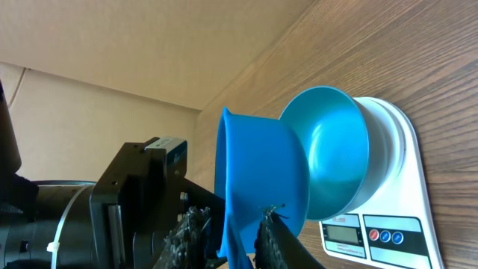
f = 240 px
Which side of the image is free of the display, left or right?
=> left
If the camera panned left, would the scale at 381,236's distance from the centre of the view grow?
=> yes
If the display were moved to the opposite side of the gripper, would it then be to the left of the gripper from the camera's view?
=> yes
